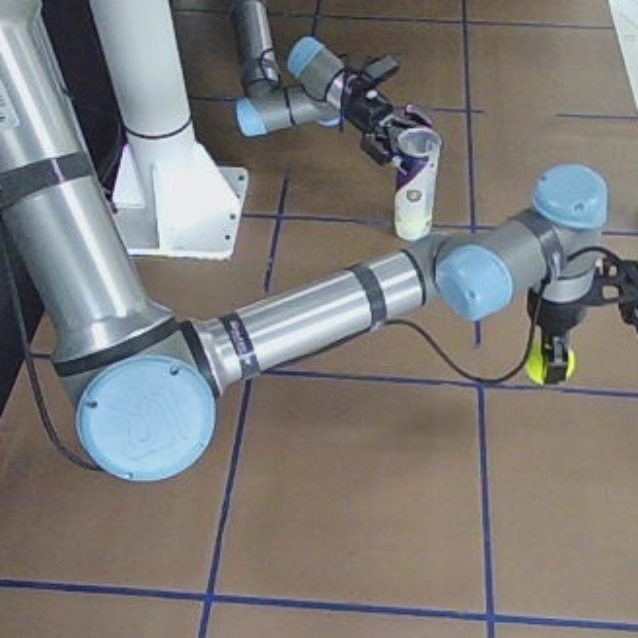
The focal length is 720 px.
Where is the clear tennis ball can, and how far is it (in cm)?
(419, 154), 128.8 cm
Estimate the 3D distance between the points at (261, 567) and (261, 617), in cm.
7.5
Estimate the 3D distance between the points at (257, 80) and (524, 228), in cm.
89.4
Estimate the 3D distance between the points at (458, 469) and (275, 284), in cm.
51.1
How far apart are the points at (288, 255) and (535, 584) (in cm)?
77.2
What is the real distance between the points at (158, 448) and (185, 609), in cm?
46.4
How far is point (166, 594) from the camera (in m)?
1.025
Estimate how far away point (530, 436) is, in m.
1.179
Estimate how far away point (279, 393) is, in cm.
122.8
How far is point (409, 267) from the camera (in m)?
0.849
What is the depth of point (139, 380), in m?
0.603
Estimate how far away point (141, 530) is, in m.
1.081
